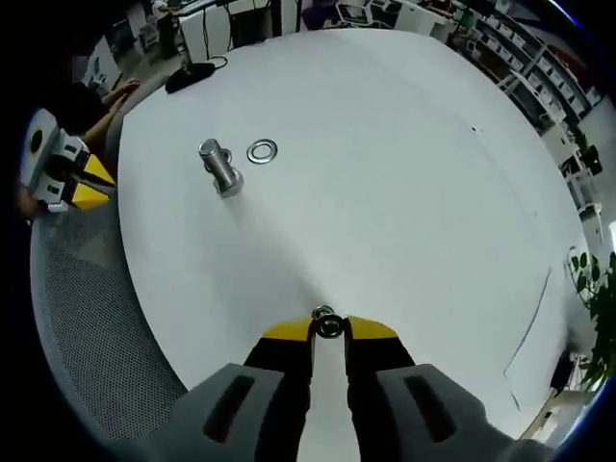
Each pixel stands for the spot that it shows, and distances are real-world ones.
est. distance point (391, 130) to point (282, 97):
0.165 m
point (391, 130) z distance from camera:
0.246 m
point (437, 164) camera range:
0.237 m
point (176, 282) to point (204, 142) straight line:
0.143 m
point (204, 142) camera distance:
0.141 m
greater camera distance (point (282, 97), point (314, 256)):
point (282, 97)
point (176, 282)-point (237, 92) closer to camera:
point (176, 282)
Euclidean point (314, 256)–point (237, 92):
0.287 m
